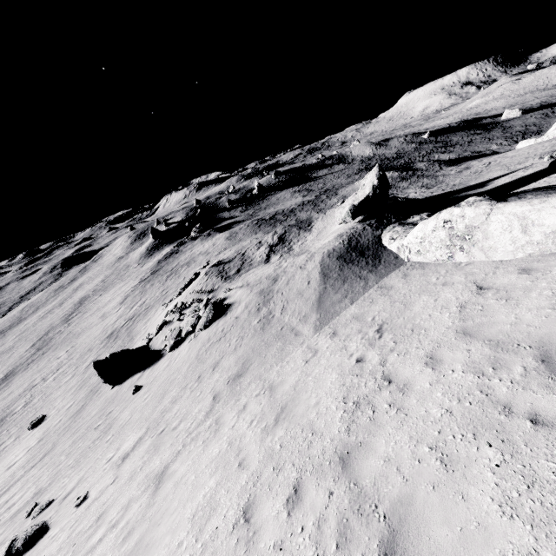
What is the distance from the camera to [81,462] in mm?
12820

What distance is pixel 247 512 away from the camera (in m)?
5.48

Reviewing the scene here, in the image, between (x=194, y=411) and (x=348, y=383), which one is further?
(x=194, y=411)

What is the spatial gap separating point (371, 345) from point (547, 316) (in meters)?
4.05

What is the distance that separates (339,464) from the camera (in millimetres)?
5328

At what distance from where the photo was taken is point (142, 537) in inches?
257

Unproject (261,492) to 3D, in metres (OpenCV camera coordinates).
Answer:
(-0.33, 4.43, 5.75)

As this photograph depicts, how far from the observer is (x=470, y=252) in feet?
32.7

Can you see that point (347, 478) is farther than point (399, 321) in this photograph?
No

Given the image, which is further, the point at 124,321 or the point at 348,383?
the point at 124,321

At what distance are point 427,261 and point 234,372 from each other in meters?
9.41

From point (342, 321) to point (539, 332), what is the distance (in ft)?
20.4

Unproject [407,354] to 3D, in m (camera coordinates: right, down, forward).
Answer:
(3.33, 1.99, 7.18)

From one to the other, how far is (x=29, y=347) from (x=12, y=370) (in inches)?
299

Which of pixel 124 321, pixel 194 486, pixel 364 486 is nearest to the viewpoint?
pixel 364 486

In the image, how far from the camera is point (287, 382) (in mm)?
9180

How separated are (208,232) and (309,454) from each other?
6079cm

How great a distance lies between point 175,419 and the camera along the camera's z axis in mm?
11094

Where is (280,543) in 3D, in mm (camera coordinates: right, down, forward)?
(36, 4374, 4582)

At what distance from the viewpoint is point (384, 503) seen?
4258mm

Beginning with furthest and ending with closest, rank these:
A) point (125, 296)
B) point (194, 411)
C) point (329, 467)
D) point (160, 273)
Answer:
point (160, 273)
point (125, 296)
point (194, 411)
point (329, 467)

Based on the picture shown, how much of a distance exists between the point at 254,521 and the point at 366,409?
309cm

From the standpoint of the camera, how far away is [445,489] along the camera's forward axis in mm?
3971
